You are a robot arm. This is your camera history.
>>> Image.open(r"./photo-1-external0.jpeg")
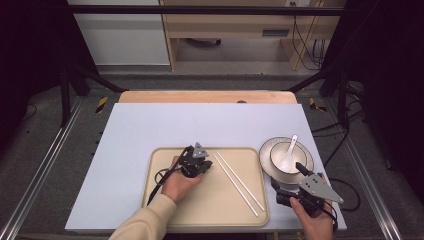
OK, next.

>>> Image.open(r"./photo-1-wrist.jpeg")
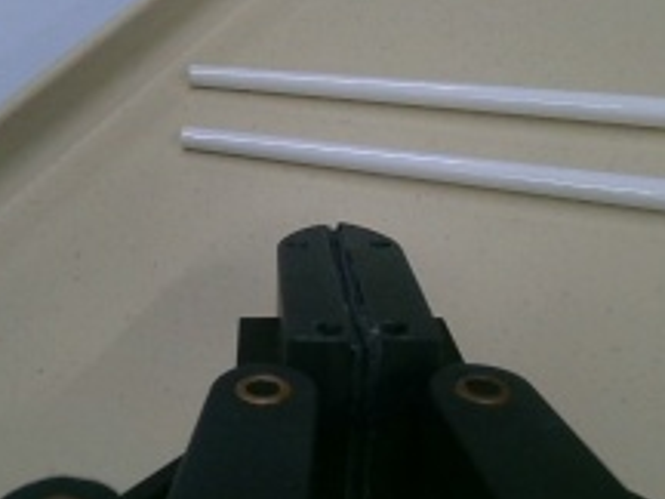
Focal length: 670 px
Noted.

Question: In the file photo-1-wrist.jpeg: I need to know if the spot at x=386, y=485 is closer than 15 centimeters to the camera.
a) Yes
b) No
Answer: a) Yes

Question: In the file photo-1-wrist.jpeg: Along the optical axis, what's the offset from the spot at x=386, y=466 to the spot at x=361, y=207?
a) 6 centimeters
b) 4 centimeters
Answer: a) 6 centimeters

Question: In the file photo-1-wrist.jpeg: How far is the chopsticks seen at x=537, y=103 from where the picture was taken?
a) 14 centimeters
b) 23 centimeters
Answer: a) 14 centimeters

